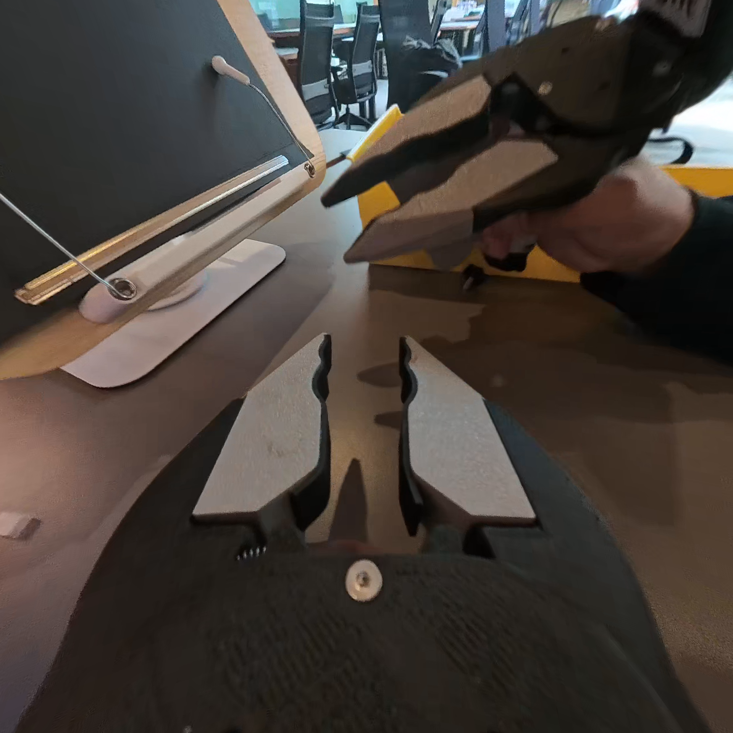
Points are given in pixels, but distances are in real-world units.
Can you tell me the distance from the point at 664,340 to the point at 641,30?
7.92 inches

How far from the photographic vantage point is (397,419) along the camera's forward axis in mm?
206

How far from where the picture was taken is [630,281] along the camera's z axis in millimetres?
211

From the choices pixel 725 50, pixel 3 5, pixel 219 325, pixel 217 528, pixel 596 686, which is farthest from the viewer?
pixel 219 325

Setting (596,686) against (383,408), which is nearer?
(596,686)

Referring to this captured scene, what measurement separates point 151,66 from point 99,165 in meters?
0.085

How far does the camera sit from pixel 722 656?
125mm

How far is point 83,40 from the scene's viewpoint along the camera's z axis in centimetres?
16.8

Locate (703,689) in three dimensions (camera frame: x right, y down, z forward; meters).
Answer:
(0.131, 0.126, 0.119)

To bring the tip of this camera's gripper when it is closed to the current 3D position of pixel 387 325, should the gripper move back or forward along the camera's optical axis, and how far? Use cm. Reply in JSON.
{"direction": "forward", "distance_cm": 11.6}

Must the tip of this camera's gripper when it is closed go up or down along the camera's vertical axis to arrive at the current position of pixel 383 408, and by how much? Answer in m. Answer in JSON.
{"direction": "down", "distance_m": 0.044}

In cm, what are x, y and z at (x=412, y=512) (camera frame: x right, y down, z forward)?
(2.4, 7.7, 16.3)

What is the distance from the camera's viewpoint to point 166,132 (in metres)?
0.196

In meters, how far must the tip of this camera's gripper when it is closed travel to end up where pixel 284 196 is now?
0.161

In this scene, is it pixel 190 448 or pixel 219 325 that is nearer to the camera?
pixel 190 448

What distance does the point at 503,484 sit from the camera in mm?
70

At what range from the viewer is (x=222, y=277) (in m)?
0.322

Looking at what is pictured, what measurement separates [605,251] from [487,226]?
10.2 centimetres

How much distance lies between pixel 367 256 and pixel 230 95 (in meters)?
0.200

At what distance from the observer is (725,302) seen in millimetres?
187

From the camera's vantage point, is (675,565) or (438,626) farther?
(675,565)

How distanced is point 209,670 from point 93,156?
0.768 ft

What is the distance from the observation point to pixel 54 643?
137 millimetres

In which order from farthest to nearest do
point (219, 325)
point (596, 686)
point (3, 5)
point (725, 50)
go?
point (219, 325), point (3, 5), point (725, 50), point (596, 686)

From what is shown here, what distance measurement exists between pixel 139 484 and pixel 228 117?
10.43 inches

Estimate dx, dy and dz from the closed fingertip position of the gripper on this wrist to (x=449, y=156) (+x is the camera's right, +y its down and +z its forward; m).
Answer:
(0.047, -0.102, 0.018)

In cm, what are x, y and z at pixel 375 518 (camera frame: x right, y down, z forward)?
(0.5, 8.2, 16.6)
